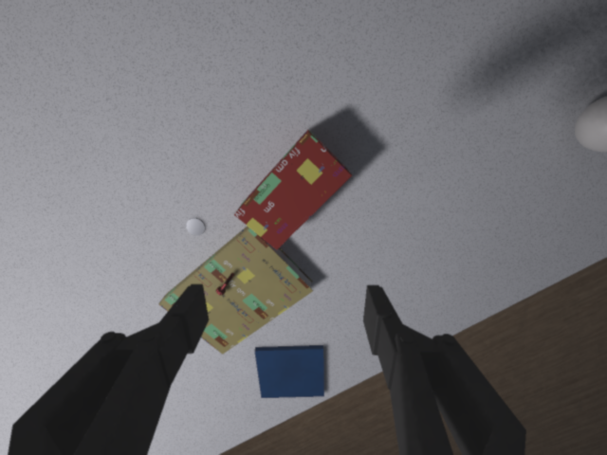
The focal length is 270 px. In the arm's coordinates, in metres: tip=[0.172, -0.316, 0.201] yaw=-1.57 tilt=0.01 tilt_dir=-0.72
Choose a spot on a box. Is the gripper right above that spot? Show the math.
Box: at (293, 191)
Where the gripper would land: (294, 203)
Offset right in the image ≈ -0.002 m
Offset up in the image ≈ 0.014 m
Image right, in the arm's axes = (cos(yaw), sin(yaw)) = (cos(-1.57), sin(-1.57)) = (0.001, -1.000)
Image up, in the arm's axes = (-sin(yaw), cos(yaw)) = (1.000, 0.001)
Move = offset right · image right + offset up · image up = -0.002 · (0.001, -1.000) + 0.014 · (1.000, 0.001) = (0.014, 0.002) m
Target = tip + move = (0.172, -0.316) + (0.014, 0.002) = (0.186, -0.314) m
Distance to move = √(0.014² + 0.002²) = 0.014 m
Lined up (within 0.02 m)? 0.014 < 0.02, so yes
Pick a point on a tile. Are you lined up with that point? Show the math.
Tile: at (290, 371)
Where the gripper would land: (294, 203)
Offset right in the image ≈ -0.010 m
Offset up in the image ≈ -0.292 m
Image right, in the arm's axes = (cos(yaw), sin(yaw)) = (cos(-1.57), sin(-1.57)) = (0.001, -1.000)
Image up, in the arm's axes = (-sin(yaw), cos(yaw)) = (1.000, 0.001)
Move = offset right · image right + offset up · image up = -0.010 · (0.001, -1.000) + (-0.292) · (1.000, 0.001) = (-0.292, 0.010) m
Target = tip + move = (0.172, -0.316) + (-0.292, 0.010) = (-0.120, -0.306) m
Distance to move = √((-0.292)² + 0.010²) = 0.292 m
Lined up (within 0.02 m)? 0.292 ≥ 0.02, so no
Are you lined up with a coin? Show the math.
Coin: at (195, 227)
Where the gripper would land: (294, 203)
Offset right in the image ≈ -0.128 m
Offset up in the image ≈ -0.046 m
Image right, in the arm's axes = (cos(yaw), sin(yaw)) = (cos(-1.57), sin(-1.57)) = (0.001, -1.000)
Image up, in the arm's axes = (-sin(yaw), cos(yaw)) = (1.000, 0.001)
Move = offset right · image right + offset up · image up = -0.128 · (0.001, -1.000) + (-0.046) · (1.000, 0.001) = (-0.046, 0.128) m
Target = tip + move = (0.172, -0.316) + (-0.046, 0.128) = (0.126, -0.188) m
Distance to move = √((-0.046)² + 0.128²) = 0.136 m
Lined up (within 0.02 m)? 0.136 ≥ 0.02, so no
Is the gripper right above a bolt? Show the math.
Bolt: at (222, 289)
Where the gripper would land: (294, 203)
Offset right in the image ≈ -0.095 m
Offset up in the image ≈ -0.121 m
Image right, in the arm's axes = (cos(yaw), sin(yaw)) = (cos(-1.57), sin(-1.57)) = (0.001, -1.000)
Image up, in the arm's axes = (-sin(yaw), cos(yaw)) = (1.000, 0.001)
Move = offset right · image right + offset up · image up = -0.095 · (0.001, -1.000) + (-0.121) · (1.000, 0.001) = (-0.121, 0.095) m
Target = tip + move = (0.172, -0.316) + (-0.121, 0.095) = (0.051, -0.221) m
Distance to move = √((-0.121)² + 0.095²) = 0.154 m
Lined up (within 0.02 m)? 0.154 ≥ 0.02, so no
